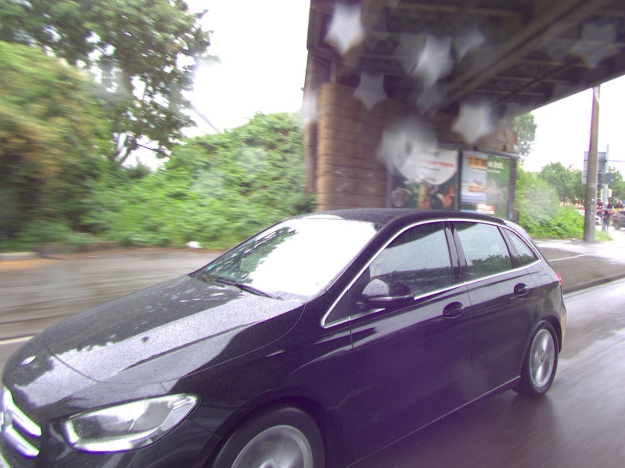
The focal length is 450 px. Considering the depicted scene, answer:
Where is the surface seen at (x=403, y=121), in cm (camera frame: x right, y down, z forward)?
(300, -355, 1458)

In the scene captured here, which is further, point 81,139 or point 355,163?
point 355,163

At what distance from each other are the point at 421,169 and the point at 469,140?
10.8 feet

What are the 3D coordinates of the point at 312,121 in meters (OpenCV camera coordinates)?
(0.03, -3.51, 14.56)

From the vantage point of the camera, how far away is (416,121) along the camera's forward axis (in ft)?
49.3

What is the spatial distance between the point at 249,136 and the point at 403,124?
8.04m

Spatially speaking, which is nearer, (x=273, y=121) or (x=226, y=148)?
(x=226, y=148)

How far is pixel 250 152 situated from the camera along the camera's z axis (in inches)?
729

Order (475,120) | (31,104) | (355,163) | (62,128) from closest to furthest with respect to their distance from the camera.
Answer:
1. (31,104)
2. (62,128)
3. (355,163)
4. (475,120)

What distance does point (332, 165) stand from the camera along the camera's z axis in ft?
42.1

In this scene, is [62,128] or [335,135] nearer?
[62,128]

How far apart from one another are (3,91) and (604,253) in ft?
57.4

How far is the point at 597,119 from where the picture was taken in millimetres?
20707

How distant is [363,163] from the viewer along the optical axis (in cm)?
1349

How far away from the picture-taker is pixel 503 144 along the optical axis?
725 inches

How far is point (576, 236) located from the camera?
852 inches

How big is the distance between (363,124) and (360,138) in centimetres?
41

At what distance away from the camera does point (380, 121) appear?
13.9 m

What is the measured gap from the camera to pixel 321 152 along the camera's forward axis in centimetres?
1300

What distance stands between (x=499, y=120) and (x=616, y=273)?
35.5 ft

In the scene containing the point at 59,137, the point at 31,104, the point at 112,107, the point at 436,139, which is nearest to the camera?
the point at 31,104

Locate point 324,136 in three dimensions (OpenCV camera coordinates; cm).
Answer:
(36, -269, 1285)

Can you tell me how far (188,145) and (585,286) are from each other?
16.0 metres
